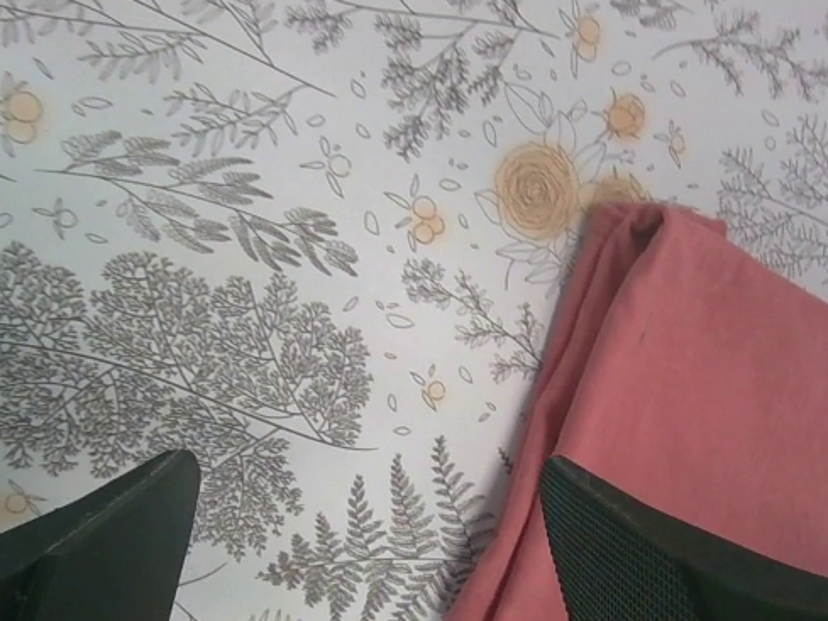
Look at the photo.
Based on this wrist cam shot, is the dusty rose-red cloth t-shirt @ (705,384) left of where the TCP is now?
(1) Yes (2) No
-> 2
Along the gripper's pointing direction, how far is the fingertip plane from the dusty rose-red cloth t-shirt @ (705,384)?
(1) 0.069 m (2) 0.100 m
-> 2
